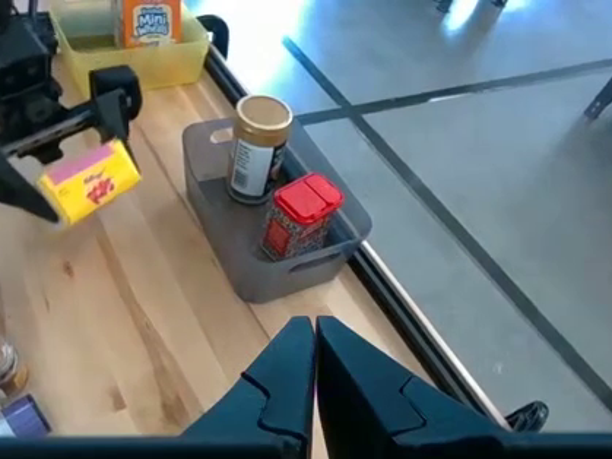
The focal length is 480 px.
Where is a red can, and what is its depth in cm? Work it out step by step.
Position in the image: (307, 199)
Opposite edges: (272, 205), (328, 231)
Size in the image = √((328 − 272)² + (231 − 205)²) = 62 px
True size ≈ 6.2 cm
Depth = focal length × true size / size in the image = 480 × 6.2 / 62 = 48.0 cm
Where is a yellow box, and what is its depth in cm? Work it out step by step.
Position in the image: (165, 65)
Opposite edges: (60, 48), (208, 48)
Size in the image = 208 − 60 = 148 px
True size ≈ 18.5 cm
Depth = focal length × true size / size in the image = 480 × 18.5 / 148 = 60.0 cm
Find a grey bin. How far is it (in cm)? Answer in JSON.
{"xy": [266, 278], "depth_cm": 44.5}
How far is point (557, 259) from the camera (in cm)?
191.3
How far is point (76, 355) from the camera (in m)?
0.417
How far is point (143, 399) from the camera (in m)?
0.406
